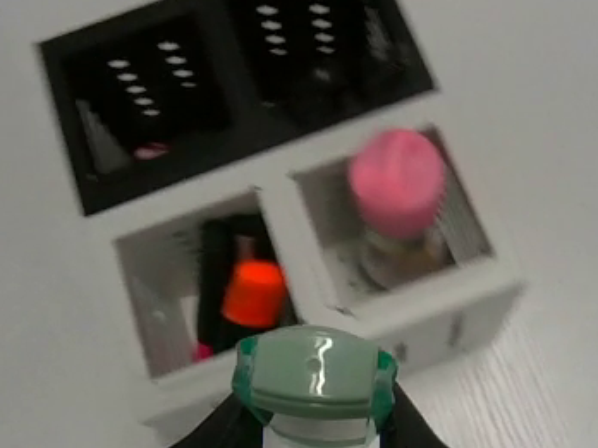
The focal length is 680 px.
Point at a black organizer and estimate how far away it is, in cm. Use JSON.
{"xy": [215, 74], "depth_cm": 34.4}
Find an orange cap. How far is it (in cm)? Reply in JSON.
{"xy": [256, 289], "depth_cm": 33.1}
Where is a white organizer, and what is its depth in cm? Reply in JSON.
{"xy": [432, 320], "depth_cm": 31.3}
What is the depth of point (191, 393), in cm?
30.3
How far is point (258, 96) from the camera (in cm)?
34.0
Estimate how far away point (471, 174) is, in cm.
32.1
